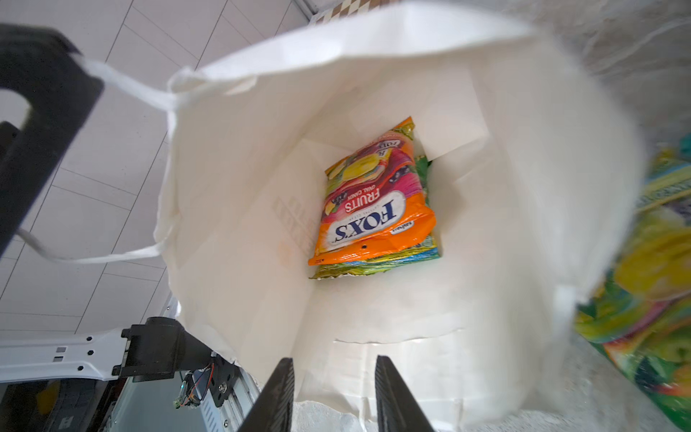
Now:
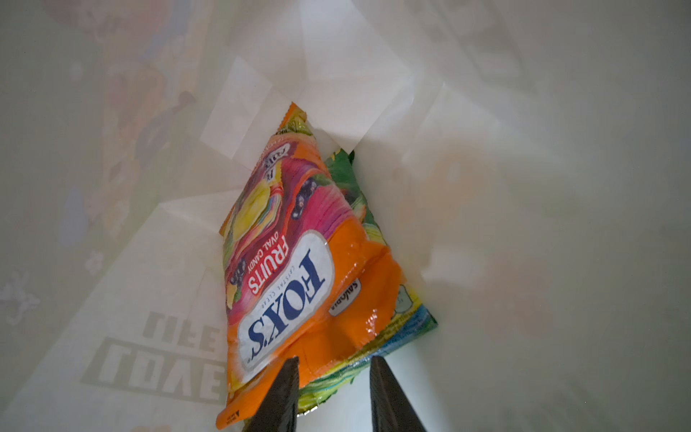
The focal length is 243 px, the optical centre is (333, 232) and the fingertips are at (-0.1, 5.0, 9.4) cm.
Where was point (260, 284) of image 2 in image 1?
[353, 208]
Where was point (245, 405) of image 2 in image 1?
[328, 258]
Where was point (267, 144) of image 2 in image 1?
[385, 133]
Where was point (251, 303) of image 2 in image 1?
[343, 216]
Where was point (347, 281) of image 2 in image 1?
[407, 220]
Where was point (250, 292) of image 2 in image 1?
[344, 210]
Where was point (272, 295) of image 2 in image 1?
[358, 215]
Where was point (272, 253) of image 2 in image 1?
[367, 195]
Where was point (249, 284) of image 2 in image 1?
[345, 206]
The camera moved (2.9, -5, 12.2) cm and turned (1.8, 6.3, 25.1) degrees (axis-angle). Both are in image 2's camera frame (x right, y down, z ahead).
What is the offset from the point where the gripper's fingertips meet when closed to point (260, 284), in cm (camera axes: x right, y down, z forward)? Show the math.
Same point in image 1: (353, 208)
Lens distortion: small, but non-square pixels can throw off triangulation
Estimated depth ≈ 16.1 cm
Right of the camera ≈ -4.8 cm
Down from the camera ≈ 3.2 cm
From the fingertips = (right, down, depth) − fingertips = (-4.8, 3.2, 16.1) − (-0.1, 5.0, 9.4) = (-4.7, -1.8, 6.7) cm
Between the fingers? no
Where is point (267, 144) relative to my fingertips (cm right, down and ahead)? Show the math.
Same point in image 1: (385, 133)
Lens distortion: small
Corrected for the turn = (385, 133) rotated by (-1.8, -6.3, -25.1) degrees = (314, 136)
Disparity in x = 314 − 267 = 47 px
Pixels from centre = 314 − 333 = -19 px
Depth = (focal length × move right − pixels from centre × move ahead) / disparity = (243 × 2.9 − (-19) × 12.2) / 47 = (704.7 − (-231.8)) / 47 = 936.5 / 47 = 19.9 cm
Right of the camera ≈ -5.4 cm
Down from the camera ≈ -6.8 cm
From the fingertips = (right, down, depth) − fingertips = (-5.4, -6.8, 19.9) − (-0.1, 5.0, 9.4) = (-5.3, -11.8, 10.5) cm
Between the fingers? no
